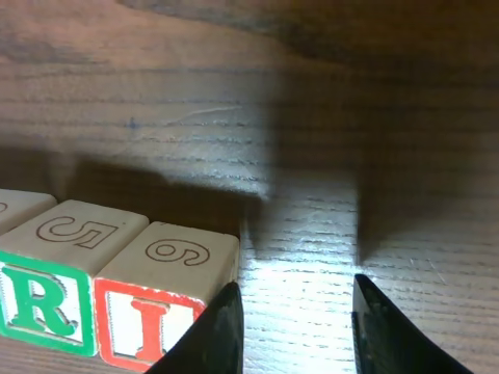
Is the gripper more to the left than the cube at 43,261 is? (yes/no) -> no
